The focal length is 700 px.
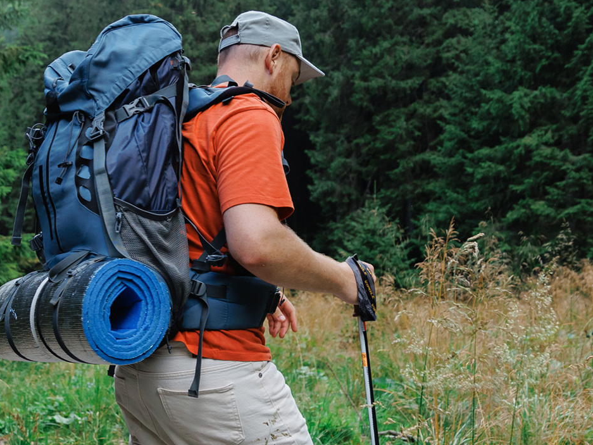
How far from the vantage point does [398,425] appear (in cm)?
394

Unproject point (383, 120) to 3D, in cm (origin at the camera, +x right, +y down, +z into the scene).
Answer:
(289, -348, 2439)

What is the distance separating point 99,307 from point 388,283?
533cm

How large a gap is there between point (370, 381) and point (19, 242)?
4.03 feet

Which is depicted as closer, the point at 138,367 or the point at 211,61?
the point at 138,367

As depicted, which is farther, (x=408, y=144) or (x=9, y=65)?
(x=408, y=144)

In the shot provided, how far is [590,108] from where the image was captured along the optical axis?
1647cm

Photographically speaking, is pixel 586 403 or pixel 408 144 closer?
pixel 586 403

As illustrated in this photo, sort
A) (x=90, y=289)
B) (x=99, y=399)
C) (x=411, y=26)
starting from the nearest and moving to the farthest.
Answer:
(x=90, y=289)
(x=99, y=399)
(x=411, y=26)

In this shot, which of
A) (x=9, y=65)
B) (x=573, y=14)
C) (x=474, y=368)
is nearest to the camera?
(x=474, y=368)

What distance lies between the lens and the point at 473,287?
4026 mm

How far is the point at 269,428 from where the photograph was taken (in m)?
1.74

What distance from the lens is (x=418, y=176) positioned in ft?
77.9

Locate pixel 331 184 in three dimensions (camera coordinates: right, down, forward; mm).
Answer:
(1186, -1360, 25315)

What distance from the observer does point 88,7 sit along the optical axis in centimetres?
3470

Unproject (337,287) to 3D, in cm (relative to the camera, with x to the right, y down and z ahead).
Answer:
(10, 17, 189)

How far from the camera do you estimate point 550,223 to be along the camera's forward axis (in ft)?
55.3

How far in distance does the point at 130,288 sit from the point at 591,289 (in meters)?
7.17

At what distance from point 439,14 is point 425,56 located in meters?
1.60

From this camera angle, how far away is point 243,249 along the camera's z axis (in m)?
1.65

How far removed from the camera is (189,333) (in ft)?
5.58

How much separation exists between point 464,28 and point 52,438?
21.5 metres

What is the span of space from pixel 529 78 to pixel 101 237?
1782 centimetres
